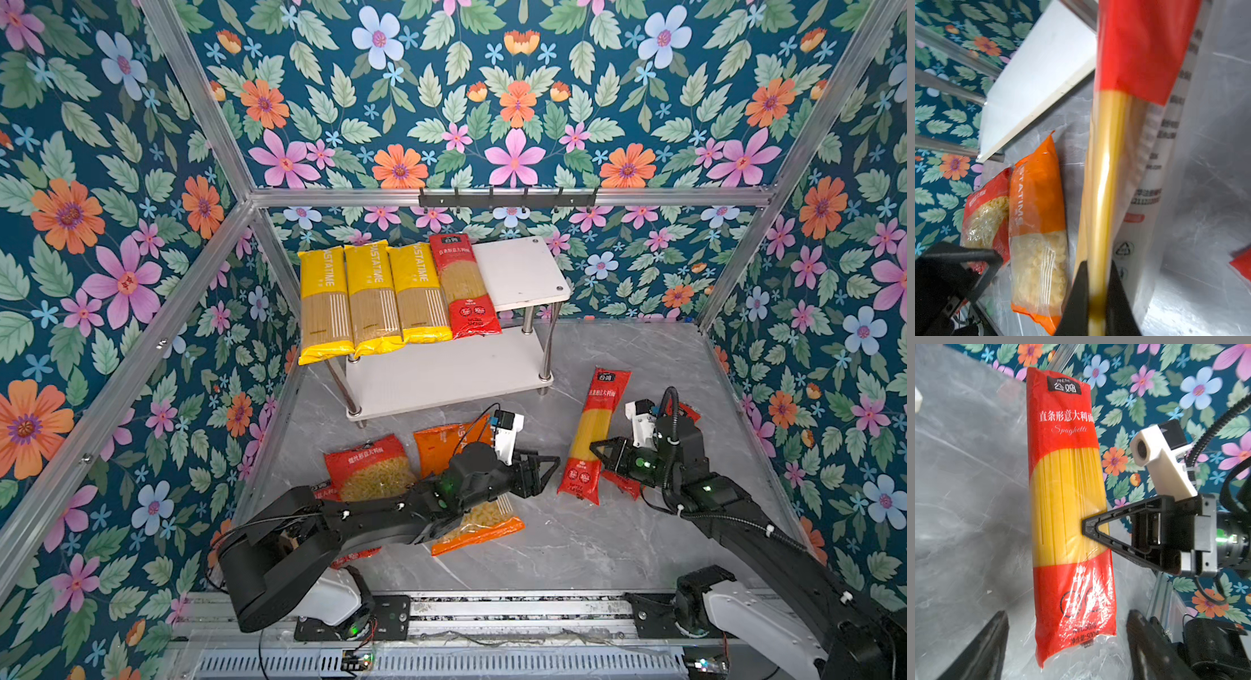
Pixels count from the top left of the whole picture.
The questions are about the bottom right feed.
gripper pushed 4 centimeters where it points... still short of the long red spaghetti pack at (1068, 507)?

yes

